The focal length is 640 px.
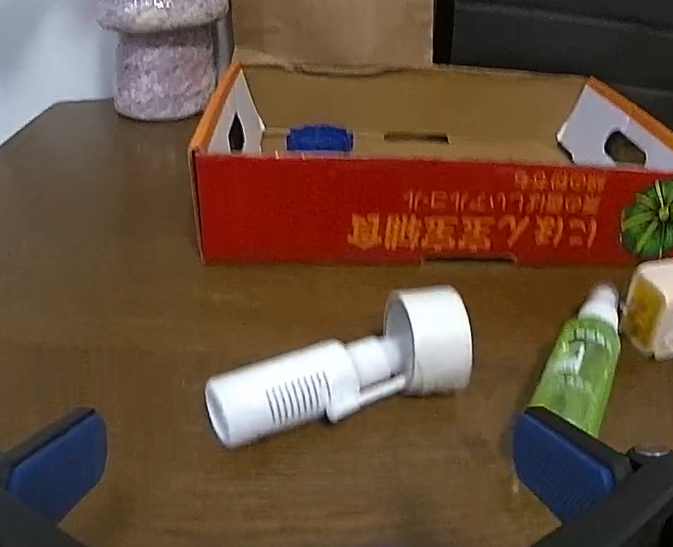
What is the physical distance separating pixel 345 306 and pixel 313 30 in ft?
1.20

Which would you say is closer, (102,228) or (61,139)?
(102,228)

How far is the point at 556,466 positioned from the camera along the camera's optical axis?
118mm

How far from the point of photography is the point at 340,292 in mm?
359

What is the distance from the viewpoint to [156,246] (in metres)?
0.40

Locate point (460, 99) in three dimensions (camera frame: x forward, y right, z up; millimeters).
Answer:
(560, 114, 157)

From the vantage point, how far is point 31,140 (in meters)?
0.56

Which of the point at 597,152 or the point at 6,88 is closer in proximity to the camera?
the point at 597,152

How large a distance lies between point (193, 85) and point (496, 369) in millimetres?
444

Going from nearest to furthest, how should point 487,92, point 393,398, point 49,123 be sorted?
point 393,398
point 487,92
point 49,123

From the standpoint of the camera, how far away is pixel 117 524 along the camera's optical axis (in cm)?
21.8

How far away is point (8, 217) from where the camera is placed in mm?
427

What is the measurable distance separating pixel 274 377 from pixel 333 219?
137 millimetres

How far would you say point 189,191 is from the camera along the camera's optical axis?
472 millimetres

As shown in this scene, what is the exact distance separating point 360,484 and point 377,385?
0.05 meters

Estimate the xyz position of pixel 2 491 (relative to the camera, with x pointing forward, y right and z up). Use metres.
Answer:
(0.079, -0.048, -0.032)

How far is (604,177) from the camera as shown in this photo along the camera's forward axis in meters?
0.35

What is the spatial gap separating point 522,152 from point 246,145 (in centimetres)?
25.5

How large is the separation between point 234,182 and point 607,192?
22.1 centimetres

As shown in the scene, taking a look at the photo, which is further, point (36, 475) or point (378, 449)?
point (378, 449)

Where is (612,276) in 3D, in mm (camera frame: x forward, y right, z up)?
(384, 177, -2)

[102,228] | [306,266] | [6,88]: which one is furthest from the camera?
[6,88]

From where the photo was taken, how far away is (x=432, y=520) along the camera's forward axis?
22.7 centimetres
